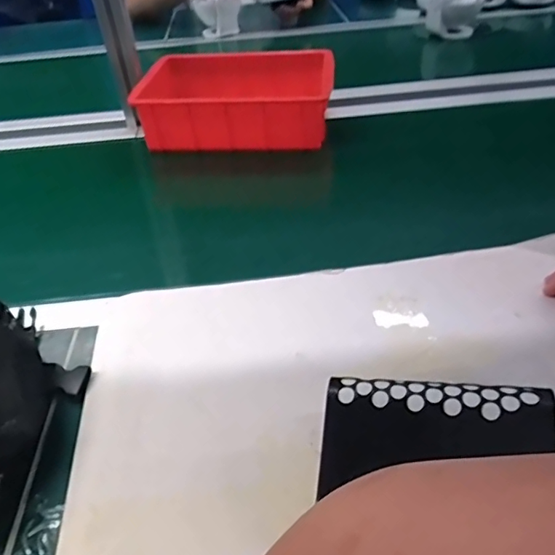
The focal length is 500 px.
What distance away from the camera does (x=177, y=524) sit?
34.1 centimetres

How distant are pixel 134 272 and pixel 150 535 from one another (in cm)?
74.8

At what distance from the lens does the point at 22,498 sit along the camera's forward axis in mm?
359

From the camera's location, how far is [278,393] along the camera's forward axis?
41.7 cm

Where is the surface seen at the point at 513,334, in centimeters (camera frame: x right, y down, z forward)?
(21.1, 5.1, 44.9)

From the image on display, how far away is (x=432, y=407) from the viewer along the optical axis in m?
0.309

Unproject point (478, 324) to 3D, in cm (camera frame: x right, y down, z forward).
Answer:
(18.1, 4.3, 45.4)

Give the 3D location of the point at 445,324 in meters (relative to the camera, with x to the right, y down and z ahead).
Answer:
(0.153, 0.042, 0.459)

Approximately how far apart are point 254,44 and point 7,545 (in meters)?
1.529

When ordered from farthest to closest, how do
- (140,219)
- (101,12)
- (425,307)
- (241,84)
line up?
1. (140,219)
2. (241,84)
3. (101,12)
4. (425,307)

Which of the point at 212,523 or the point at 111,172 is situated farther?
the point at 111,172

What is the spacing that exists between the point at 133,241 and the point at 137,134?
254 mm

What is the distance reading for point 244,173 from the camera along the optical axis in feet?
2.642

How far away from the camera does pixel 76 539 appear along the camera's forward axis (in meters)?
0.332

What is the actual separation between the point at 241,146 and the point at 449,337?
1.485 feet

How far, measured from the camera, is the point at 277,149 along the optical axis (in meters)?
0.763

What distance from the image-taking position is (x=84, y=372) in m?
0.433

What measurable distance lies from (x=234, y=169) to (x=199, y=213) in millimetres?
104

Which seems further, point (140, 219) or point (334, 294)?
point (140, 219)

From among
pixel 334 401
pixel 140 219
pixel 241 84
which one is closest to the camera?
pixel 334 401

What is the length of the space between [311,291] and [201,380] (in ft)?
0.482

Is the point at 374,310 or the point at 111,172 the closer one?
the point at 374,310

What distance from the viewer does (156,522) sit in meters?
0.341
